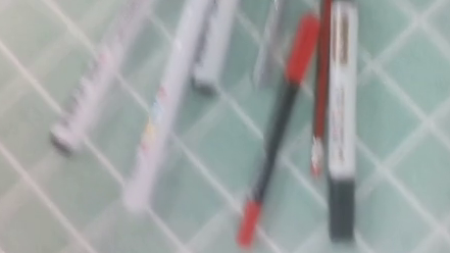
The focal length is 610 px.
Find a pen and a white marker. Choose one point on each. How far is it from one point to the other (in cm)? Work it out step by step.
Pen: at (304, 46), depth ≈ 38.4 cm
White marker: at (80, 115), depth ≈ 36.8 cm
Offset in the image plane ≈ 14.0 cm
Depth offset = 38.4 − 36.8 = 1.6 cm
Straight-line distance = √(offset in the image plane² + depth offset²) = √(14.0² + 1.6²) = 14.1 cm
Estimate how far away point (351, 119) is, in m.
0.377
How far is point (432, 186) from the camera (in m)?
0.379
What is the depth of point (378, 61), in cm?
39.3
